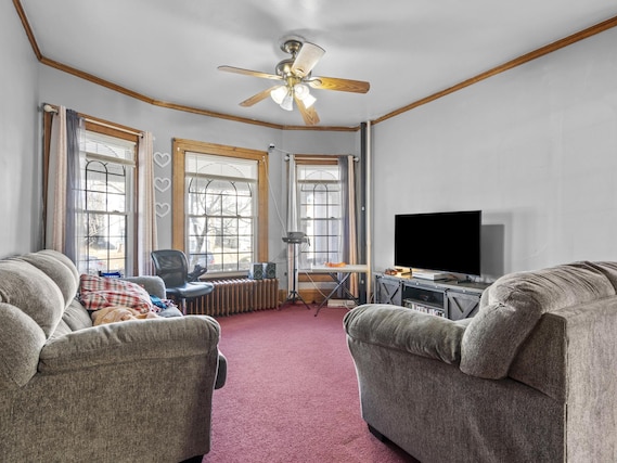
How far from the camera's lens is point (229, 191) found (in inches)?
211

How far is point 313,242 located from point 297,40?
3.14 metres

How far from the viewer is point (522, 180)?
344 cm

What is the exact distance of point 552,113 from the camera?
3198 millimetres

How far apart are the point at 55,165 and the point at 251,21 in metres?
2.31

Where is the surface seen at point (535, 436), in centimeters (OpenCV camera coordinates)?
(76, 68, 119)

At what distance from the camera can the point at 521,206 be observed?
3448 mm

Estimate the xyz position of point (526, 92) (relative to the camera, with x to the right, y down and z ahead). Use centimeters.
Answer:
(207, -132, 340)

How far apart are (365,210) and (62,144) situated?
3.67m

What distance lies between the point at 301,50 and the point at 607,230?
2.78 m

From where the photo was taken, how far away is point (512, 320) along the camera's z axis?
1.20 metres

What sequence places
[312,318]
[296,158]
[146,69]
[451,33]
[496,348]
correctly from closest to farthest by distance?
[496,348]
[451,33]
[146,69]
[312,318]
[296,158]

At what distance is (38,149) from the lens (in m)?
3.54

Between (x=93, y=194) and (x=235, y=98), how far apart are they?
6.44 feet

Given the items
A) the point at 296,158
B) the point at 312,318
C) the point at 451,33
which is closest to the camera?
the point at 451,33

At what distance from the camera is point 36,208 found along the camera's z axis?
11.5 ft

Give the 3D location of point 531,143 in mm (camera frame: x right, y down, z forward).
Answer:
(2101, -825, 3364)

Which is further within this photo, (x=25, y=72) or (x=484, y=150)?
(x=484, y=150)

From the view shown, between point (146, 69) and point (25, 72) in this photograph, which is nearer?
point (25, 72)

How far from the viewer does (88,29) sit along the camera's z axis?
121 inches

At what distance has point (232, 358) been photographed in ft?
10.7

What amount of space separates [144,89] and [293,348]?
3.33 meters

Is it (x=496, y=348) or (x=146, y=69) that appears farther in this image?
(x=146, y=69)
